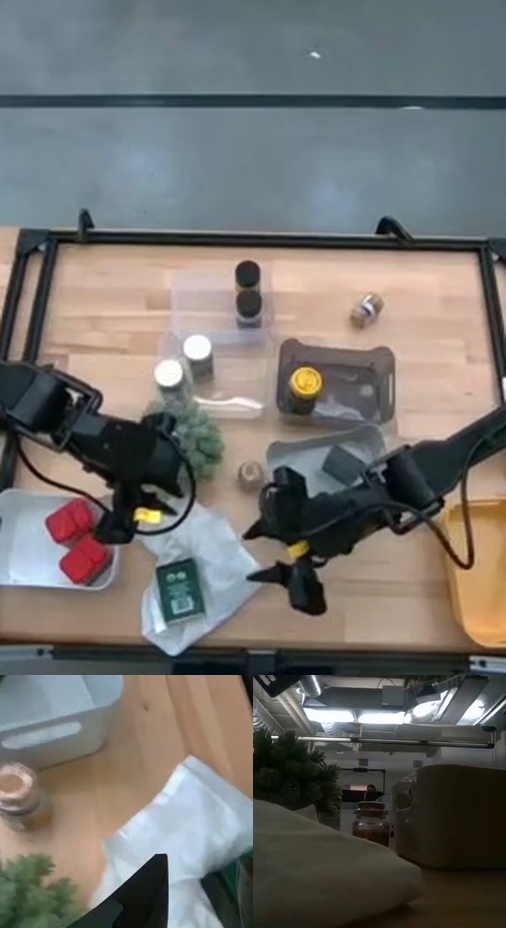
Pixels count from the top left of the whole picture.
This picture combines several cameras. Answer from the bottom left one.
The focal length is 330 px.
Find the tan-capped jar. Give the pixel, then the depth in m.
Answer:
(15, 795), 0.240 m

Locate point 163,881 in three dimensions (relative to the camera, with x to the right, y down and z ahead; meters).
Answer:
(0.009, 0.020, 0.082)

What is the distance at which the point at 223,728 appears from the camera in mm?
355

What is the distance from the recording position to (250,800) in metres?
0.313

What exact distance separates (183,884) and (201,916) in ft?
0.101

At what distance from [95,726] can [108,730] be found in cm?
2.7

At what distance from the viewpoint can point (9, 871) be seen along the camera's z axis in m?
0.181

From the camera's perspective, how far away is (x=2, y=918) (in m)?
0.158

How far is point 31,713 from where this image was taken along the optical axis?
0.329 meters

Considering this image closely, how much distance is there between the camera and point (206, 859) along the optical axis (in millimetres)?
259

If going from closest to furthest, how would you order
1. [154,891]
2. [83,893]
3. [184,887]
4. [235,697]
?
1. [154,891]
2. [184,887]
3. [83,893]
4. [235,697]

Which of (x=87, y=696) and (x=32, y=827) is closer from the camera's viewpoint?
(x=32, y=827)

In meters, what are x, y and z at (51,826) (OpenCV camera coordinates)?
(-0.064, 0.022, 0.294)

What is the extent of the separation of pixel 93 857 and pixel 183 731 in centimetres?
16.1

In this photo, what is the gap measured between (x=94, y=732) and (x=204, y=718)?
138mm

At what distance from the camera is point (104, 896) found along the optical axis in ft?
0.844

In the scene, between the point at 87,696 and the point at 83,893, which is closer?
the point at 83,893

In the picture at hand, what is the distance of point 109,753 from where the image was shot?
12.85 inches

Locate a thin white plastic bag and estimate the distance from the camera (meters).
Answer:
[191, 845], 0.258 meters
